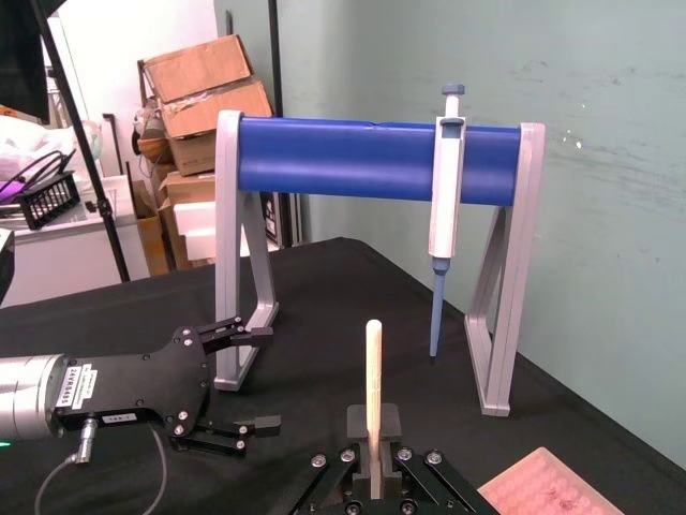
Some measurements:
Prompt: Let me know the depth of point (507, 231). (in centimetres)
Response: 39.3 cm

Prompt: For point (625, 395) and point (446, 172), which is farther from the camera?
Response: point (625, 395)

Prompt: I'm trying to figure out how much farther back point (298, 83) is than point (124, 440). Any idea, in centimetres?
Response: 111.7 cm

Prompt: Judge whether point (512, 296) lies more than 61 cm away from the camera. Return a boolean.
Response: false

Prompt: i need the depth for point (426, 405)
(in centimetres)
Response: 44.0 cm

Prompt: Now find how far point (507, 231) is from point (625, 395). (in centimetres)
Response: 50.5 cm

